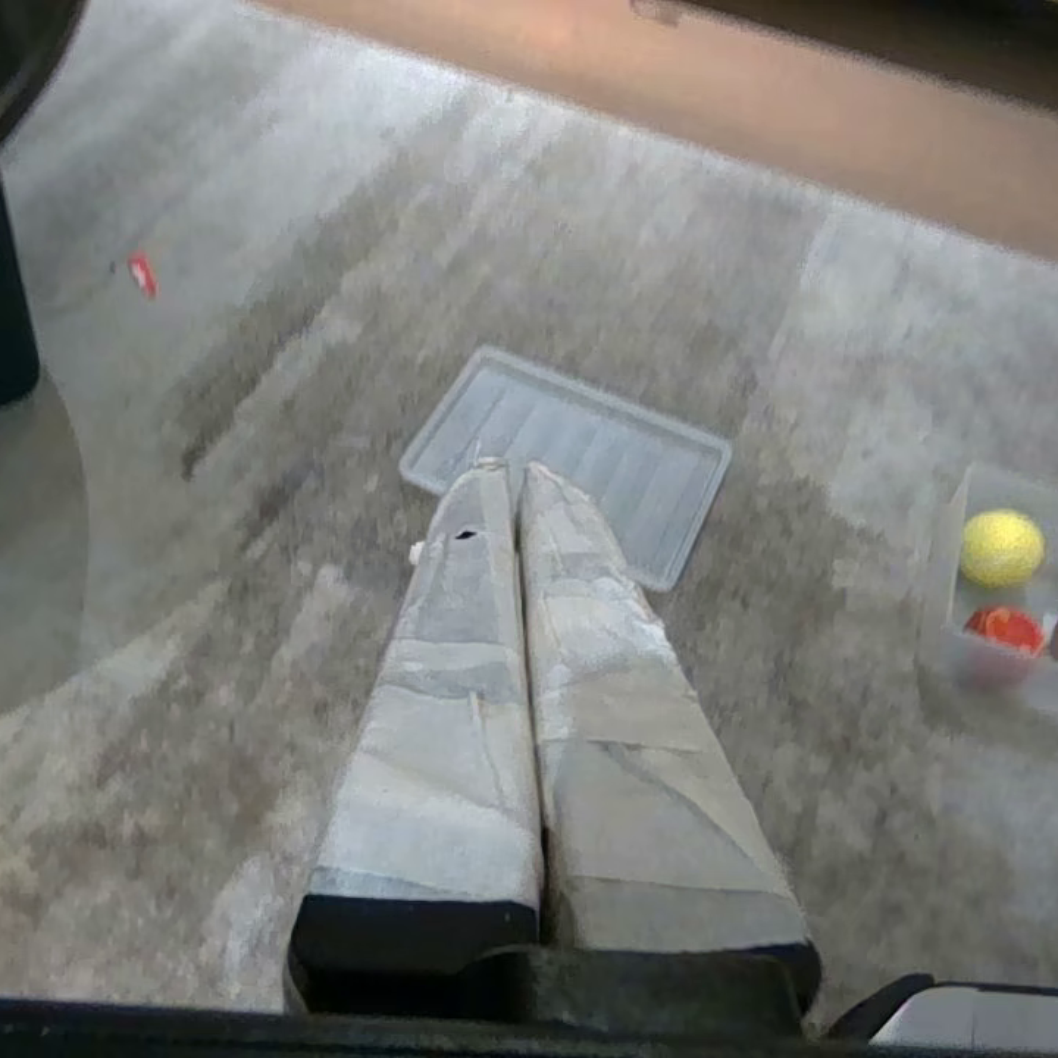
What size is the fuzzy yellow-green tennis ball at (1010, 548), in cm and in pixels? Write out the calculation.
Physical size ≈ 6.4 cm
Edge pixels: (963, 548), (1044, 548)
Size in the image = 1044 - 963 = 81 px
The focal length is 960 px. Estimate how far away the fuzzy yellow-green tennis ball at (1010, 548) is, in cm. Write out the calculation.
Depth = focal length * physical size / size in the image = 960 * 6.4 / 81 = 75.9 cm
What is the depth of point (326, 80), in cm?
123.1
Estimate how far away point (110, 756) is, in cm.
74.2
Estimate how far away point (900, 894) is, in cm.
69.8
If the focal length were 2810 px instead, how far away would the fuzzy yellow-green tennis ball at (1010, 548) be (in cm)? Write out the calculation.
Depth = focal length * physical size / size in the image = 2810 * 6.4 / 81 = 222.0 cm
